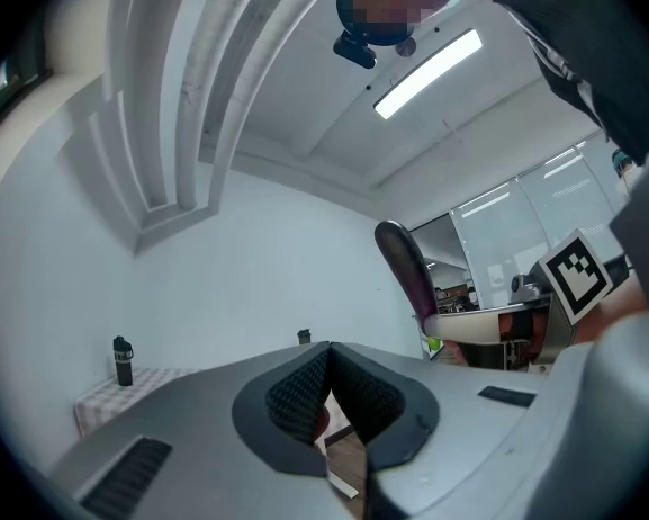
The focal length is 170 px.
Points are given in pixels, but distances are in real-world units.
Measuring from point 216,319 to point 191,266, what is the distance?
1.259 feet

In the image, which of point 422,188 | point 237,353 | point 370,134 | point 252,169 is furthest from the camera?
point 422,188

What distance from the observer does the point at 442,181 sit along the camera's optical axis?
197.6cm

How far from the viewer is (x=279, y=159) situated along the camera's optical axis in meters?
1.793

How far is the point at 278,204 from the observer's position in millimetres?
1496

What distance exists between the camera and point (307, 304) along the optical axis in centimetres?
132.9

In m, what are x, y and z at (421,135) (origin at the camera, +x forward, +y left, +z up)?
(1.782, -1.306, 1.704)

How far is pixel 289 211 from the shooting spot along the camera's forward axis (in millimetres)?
1535

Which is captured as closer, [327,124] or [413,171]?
[327,124]

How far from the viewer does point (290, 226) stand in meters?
1.489

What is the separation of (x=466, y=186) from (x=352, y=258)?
6.109 ft

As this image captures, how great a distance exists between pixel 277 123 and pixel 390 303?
8.194 ft

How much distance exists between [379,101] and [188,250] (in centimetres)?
193.6

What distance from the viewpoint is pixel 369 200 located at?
2471 millimetres

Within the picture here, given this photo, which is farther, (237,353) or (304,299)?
(304,299)

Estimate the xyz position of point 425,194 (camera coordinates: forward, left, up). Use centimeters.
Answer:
(219.0, -151.1, 98.6)

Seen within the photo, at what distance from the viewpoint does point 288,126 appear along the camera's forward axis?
1.688 m

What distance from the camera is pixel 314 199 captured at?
1.754 metres

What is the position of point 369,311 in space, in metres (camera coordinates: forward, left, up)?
(1.633, -0.447, -0.518)

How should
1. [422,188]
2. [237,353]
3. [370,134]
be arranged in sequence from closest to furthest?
[237,353], [370,134], [422,188]

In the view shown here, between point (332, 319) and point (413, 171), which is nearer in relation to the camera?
point (332, 319)

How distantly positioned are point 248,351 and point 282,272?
61.6cm

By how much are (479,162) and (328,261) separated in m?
2.374
